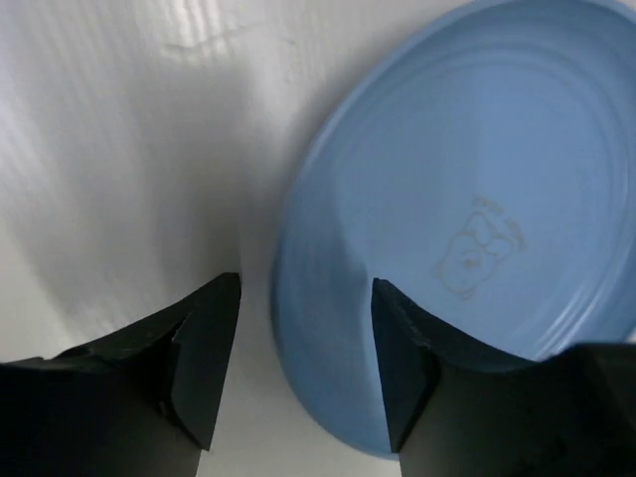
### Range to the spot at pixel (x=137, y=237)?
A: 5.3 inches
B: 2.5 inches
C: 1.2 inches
A: 5.3 inches

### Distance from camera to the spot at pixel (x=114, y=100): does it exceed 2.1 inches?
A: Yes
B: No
A: Yes

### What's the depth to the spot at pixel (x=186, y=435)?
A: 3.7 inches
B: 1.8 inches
A: 3.7 inches

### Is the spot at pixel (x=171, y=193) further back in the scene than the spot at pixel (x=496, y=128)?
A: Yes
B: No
B: No

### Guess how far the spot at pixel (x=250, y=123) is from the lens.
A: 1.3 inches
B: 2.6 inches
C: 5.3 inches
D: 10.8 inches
C: 5.3 inches

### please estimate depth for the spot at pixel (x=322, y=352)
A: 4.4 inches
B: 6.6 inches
B: 6.6 inches

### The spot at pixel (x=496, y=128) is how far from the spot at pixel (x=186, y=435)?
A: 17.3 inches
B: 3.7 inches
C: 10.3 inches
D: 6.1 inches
D: 6.1 inches

